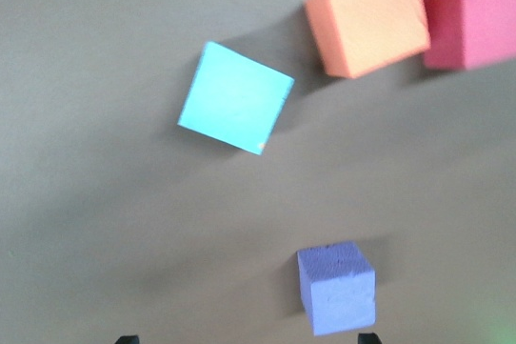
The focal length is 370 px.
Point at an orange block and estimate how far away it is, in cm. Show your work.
Position in the image: (367, 24)
Endpoints: (315, 39), (422, 1)
Span in the image = √((422 - 315)² + (39 - 1)²) = 114 px
Actual span ≈ 8.1 cm
Distance = focal length × actual span / span in the image = 370 × 8.1 / 114 = 26.3 cm
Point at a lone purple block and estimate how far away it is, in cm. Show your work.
Position in the image: (337, 288)
Endpoints: (331, 245), (346, 331)
Span in the image = √((346 - 331)² + (331 - 245)²) = 87 px
Actual span ≈ 8.2 cm
Distance = focal length × actual span / span in the image = 370 × 8.2 / 87 = 34.9 cm
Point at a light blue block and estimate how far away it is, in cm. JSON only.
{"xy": [236, 97], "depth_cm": 24.9}
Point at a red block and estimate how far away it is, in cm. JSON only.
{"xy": [486, 20], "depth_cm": 24.9}
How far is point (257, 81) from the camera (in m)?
0.247
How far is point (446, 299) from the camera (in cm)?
42.0
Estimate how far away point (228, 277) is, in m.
0.372
